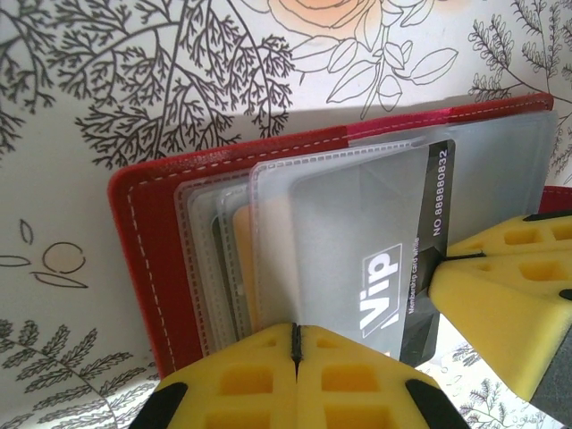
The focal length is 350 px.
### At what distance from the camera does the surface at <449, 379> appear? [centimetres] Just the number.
17.2

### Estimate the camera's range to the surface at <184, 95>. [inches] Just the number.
2.9

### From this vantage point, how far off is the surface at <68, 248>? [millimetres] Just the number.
72

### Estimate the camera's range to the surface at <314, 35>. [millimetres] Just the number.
84

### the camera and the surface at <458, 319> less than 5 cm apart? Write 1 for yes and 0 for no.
0

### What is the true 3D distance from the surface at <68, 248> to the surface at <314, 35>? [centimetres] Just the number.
7.3

